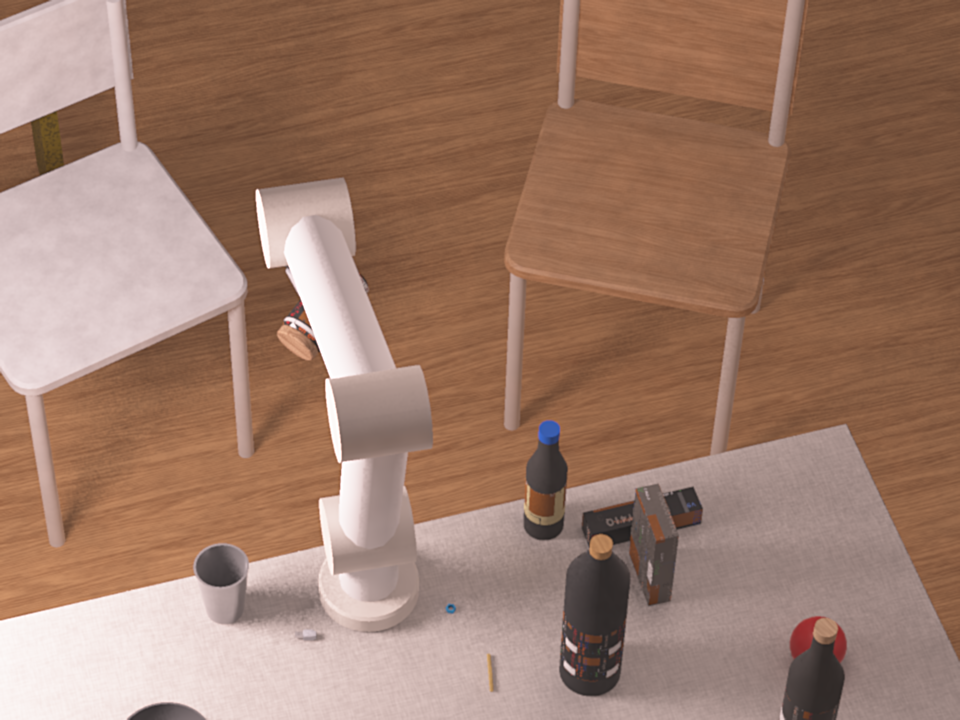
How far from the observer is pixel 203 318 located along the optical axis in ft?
16.127

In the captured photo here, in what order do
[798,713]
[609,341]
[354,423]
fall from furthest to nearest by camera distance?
[609,341] > [798,713] > [354,423]

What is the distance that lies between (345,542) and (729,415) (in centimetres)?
128.4

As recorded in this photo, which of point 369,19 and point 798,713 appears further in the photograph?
point 369,19

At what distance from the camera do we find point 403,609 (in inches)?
164.56

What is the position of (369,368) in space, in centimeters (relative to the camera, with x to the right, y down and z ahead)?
(-14.1, 1.1, 374.8)

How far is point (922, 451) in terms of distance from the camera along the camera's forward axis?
5326 millimetres

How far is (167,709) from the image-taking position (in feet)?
13.348

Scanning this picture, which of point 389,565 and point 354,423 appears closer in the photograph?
point 354,423

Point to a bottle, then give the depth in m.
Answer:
[545, 486], 4.193 m

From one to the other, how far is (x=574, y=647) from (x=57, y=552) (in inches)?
55.32

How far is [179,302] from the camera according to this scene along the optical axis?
4.914m

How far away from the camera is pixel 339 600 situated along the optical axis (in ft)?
13.721

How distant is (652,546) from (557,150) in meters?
1.206

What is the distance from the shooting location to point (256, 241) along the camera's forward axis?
5.611 meters

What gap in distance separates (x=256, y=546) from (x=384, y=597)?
3.327 ft

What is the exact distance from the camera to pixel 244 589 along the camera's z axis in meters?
4.148

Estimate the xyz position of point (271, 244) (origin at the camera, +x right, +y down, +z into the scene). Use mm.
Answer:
(-282, -156, 3965)
